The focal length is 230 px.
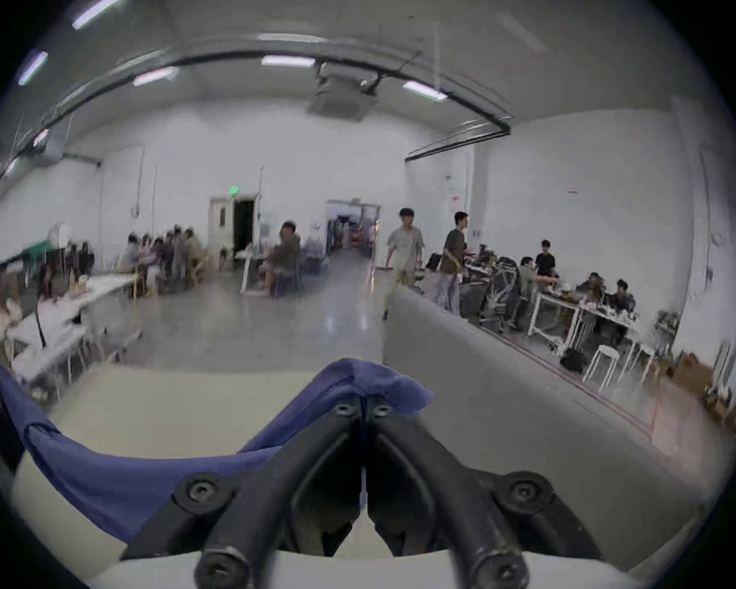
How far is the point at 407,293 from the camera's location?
3.495ft

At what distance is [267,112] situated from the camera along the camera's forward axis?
16.167ft

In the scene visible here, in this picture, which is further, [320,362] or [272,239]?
[272,239]

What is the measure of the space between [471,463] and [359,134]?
7.719m

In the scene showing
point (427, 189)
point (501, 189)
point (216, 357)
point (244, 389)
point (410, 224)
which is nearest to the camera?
point (244, 389)

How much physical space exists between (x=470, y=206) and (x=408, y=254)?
475.2 centimetres

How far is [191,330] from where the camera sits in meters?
2.379

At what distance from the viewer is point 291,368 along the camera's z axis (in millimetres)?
2041

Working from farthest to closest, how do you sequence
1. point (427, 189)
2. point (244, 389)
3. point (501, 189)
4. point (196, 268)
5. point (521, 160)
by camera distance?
point (427, 189) > point (501, 189) > point (521, 160) > point (196, 268) > point (244, 389)

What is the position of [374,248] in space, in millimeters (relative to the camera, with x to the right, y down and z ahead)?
(225, -1484, 7303)

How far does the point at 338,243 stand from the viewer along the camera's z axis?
711.8cm

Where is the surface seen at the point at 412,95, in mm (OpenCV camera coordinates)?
(1267, -5514, 4779)

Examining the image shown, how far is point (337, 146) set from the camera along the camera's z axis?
5956 millimetres

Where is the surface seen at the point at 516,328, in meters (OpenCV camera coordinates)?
(2.649, 0.596, 3.575)

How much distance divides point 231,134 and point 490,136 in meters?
6.663

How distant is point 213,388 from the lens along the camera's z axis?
0.950 m

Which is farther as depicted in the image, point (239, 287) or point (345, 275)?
point (345, 275)

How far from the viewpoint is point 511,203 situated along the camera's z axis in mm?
5712

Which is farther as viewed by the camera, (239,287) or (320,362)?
(239,287)

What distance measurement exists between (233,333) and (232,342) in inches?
9.79

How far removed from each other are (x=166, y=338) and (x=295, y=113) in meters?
6.651

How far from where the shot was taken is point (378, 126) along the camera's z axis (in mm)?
6086

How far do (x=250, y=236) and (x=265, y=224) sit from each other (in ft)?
1.990
